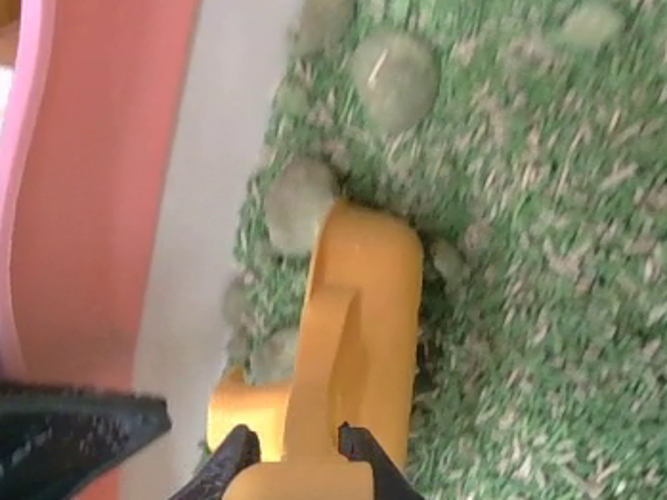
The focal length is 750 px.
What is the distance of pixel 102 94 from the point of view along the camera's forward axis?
21.1 centimetres

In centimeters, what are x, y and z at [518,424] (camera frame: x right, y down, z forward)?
(5.3, 5.0, 21.0)

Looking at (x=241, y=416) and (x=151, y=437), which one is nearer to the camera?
(x=241, y=416)

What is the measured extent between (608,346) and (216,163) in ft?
0.467

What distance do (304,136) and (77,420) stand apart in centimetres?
12.6

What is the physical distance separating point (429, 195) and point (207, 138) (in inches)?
3.02

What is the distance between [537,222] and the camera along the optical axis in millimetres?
211

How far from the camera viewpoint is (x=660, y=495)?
181mm

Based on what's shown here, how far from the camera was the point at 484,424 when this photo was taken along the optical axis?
0.220 m

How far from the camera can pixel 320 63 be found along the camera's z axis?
26.2cm

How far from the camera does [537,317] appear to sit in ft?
0.680

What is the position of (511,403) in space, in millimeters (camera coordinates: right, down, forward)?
(51, 44, 212)

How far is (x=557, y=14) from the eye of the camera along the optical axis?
230 millimetres

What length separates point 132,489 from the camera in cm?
25.8

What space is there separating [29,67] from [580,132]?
0.143 metres

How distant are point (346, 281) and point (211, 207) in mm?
83

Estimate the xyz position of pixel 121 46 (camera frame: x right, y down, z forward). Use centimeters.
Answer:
(-5.9, -5.6, 21.3)

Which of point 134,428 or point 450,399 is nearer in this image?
point 134,428

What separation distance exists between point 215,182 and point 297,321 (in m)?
0.057

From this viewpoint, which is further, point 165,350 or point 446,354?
point 165,350

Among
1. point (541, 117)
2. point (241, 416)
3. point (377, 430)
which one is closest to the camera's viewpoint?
point (241, 416)

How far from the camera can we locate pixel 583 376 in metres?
0.195

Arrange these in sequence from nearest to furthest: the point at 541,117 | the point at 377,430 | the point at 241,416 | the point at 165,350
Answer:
1. the point at 241,416
2. the point at 377,430
3. the point at 541,117
4. the point at 165,350
